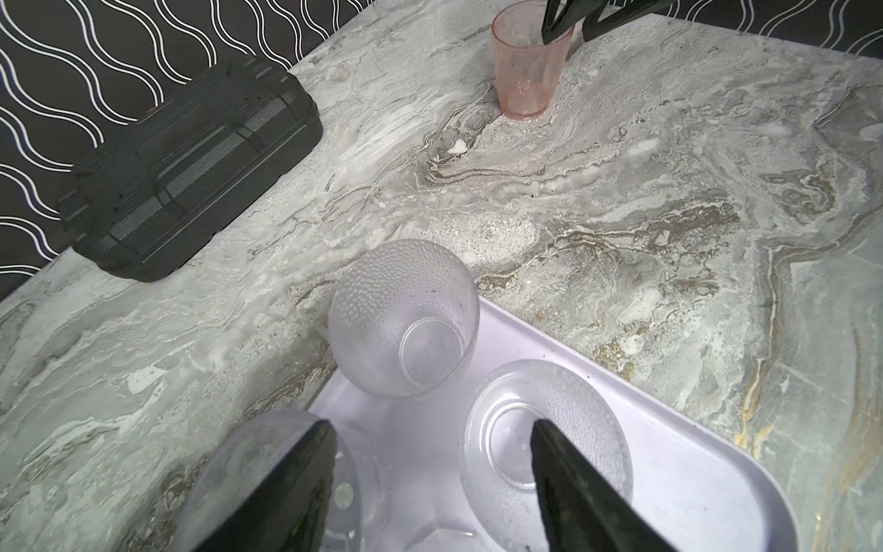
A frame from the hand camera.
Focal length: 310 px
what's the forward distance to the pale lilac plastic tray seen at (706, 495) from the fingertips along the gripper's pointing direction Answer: Approx. 4.0 cm.
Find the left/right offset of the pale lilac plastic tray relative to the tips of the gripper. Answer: Right: 15.7 cm.
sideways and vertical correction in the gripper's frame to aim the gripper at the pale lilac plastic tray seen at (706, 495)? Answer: Right: 15.7 cm / down: 10.7 cm.
